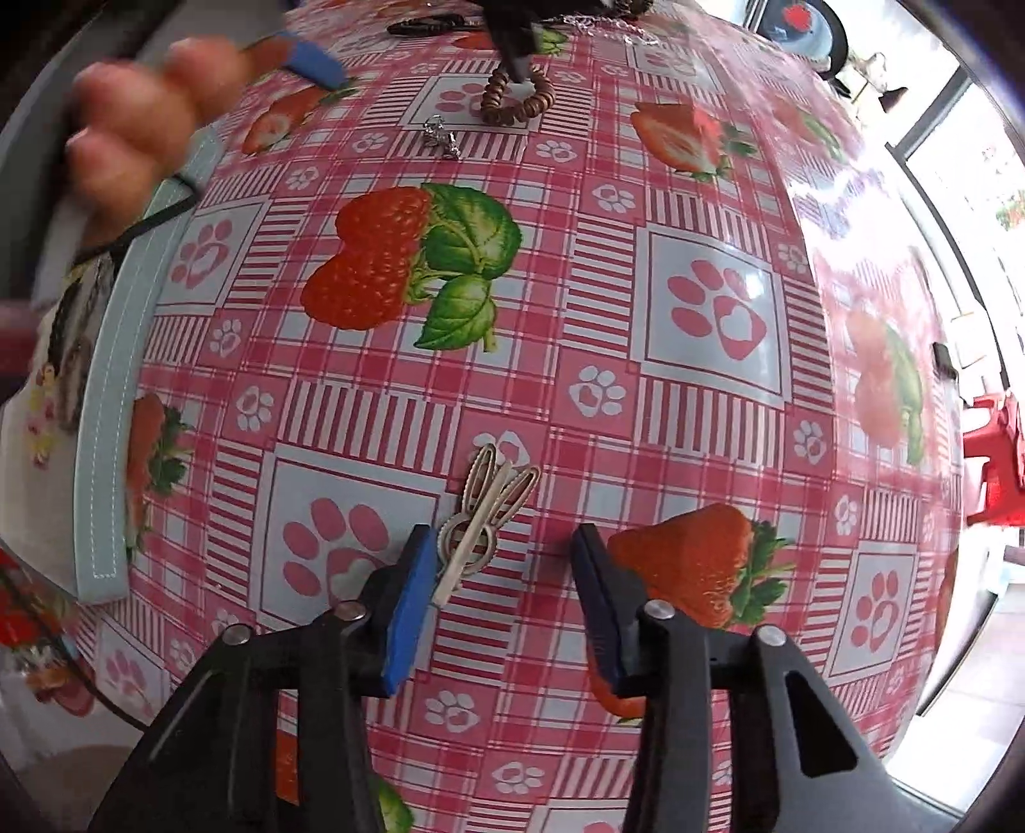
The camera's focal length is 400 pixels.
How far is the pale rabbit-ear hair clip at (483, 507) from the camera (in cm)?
13.3
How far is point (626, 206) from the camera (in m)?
0.15
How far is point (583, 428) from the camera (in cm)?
13.2
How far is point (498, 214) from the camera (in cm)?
14.7
